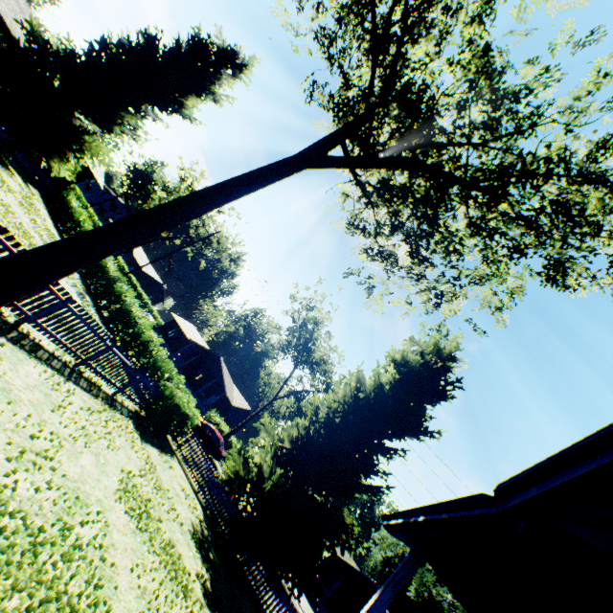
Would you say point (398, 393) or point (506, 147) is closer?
point (506, 147)

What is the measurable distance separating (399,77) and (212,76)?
1925 centimetres

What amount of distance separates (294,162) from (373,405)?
11979mm

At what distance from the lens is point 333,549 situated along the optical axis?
12.2 metres

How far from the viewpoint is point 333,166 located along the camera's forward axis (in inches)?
354

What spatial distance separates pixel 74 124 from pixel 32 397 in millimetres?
22693

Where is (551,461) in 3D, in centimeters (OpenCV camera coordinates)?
(168, 106, 210)

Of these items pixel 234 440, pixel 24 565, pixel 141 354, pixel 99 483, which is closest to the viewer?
pixel 24 565

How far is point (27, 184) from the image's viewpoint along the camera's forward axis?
2283cm

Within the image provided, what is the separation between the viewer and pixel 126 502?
7.60m

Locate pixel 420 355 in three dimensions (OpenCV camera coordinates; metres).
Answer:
(6.60, 2.87, 17.81)

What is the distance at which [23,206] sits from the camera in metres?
16.9

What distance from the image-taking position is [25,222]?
15234 millimetres

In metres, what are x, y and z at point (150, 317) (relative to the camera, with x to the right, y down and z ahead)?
(-21.26, 1.50, 41.88)

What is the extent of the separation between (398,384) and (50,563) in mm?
15104

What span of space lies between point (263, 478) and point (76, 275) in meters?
16.9

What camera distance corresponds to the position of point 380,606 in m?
4.73

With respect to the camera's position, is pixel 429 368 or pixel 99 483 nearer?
pixel 99 483

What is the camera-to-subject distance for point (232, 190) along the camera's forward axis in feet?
24.3

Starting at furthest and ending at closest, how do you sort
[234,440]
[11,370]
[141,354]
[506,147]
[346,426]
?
[234,440] → [141,354] → [346,426] → [506,147] → [11,370]

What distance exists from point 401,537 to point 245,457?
11.4 meters

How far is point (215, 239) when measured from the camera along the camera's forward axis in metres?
53.9

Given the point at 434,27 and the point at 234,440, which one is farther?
the point at 234,440
